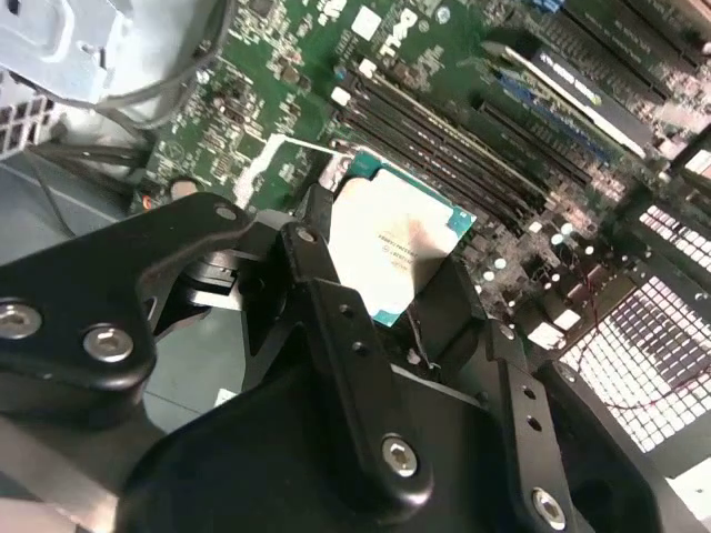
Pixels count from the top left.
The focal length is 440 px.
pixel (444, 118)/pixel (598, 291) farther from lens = pixel (598, 291)
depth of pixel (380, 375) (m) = 0.075
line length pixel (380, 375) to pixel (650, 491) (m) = 0.060
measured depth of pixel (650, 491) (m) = 0.085
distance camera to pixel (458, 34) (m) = 0.247
